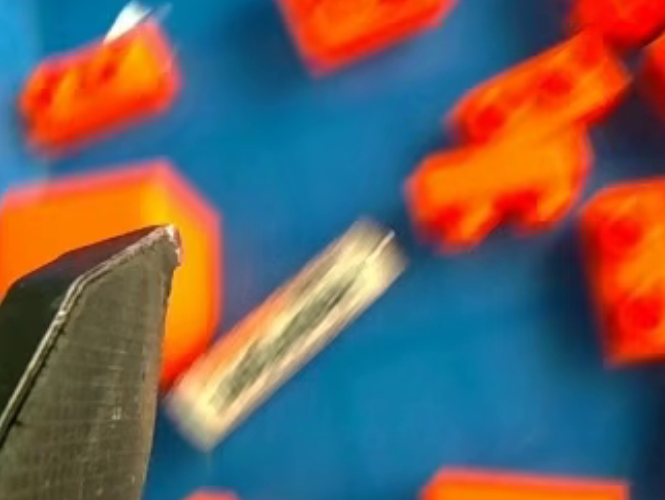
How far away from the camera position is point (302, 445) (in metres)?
0.16

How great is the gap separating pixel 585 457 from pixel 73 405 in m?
0.10

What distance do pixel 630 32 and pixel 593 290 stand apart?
5.6cm

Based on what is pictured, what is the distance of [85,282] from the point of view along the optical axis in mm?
78

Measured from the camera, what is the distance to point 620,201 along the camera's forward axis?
154 millimetres

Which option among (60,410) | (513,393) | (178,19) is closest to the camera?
(60,410)

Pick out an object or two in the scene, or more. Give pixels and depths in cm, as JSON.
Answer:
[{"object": "battery", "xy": [286, 331], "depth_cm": 16.2}]

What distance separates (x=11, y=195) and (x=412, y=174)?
0.09m

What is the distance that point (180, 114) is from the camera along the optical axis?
0.19 metres

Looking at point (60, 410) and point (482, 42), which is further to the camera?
point (482, 42)

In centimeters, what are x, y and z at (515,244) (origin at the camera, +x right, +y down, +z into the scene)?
(3.7, -0.1, 16.4)

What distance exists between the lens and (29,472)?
0.07m

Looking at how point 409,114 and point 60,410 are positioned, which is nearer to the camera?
point 60,410

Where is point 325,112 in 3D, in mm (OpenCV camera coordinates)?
(-1, -31, 182)

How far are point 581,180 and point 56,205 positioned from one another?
10.3cm

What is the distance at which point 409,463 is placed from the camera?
0.510ft

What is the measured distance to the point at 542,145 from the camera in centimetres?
15.7

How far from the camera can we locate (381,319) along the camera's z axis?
166 mm
